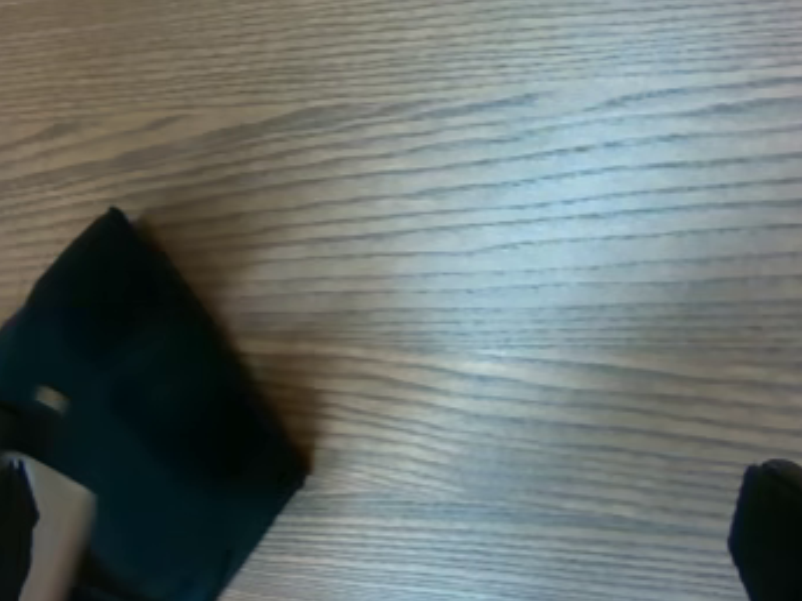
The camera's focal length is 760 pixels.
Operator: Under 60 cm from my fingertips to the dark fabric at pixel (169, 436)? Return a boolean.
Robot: true
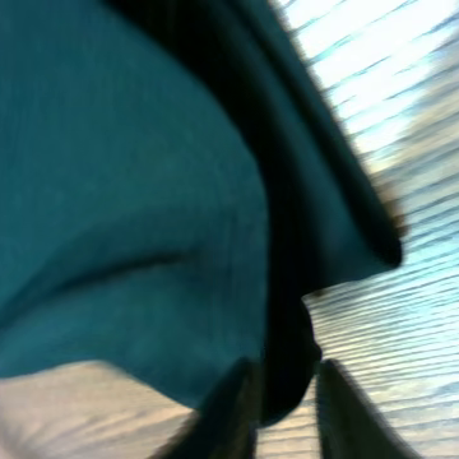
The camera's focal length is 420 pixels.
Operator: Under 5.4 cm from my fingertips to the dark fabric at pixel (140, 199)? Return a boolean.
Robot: false
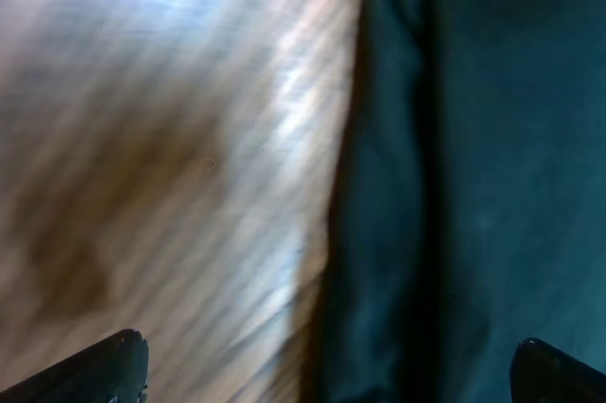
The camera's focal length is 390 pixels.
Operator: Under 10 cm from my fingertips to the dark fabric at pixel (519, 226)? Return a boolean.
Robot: true
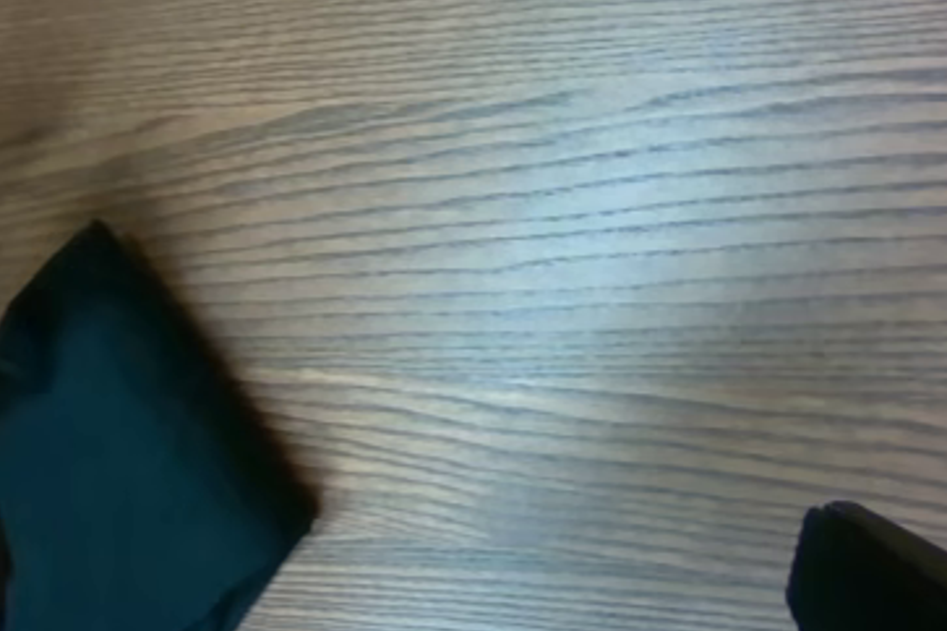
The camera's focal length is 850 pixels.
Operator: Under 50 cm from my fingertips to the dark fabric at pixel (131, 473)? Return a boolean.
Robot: true
